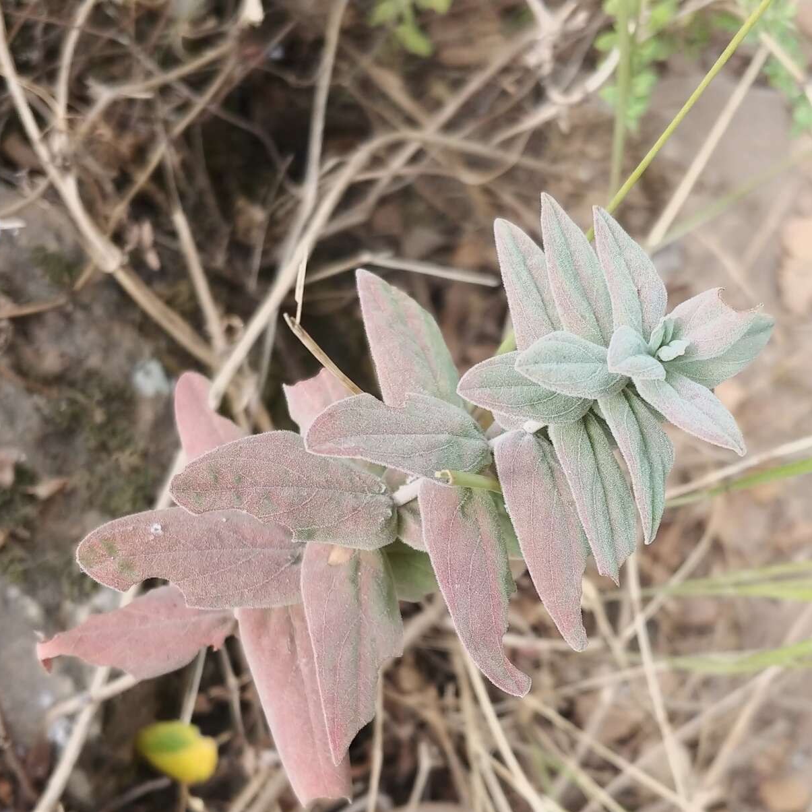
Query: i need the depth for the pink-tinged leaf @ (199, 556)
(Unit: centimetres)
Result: 20.2
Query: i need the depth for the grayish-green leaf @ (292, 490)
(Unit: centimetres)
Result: 18.8
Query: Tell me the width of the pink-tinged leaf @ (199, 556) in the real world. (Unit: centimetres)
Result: 1.6
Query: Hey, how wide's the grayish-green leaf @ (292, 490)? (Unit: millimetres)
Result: 14
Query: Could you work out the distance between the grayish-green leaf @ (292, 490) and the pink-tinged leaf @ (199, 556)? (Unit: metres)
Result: 0.026
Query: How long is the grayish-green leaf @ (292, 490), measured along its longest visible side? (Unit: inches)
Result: 1.4
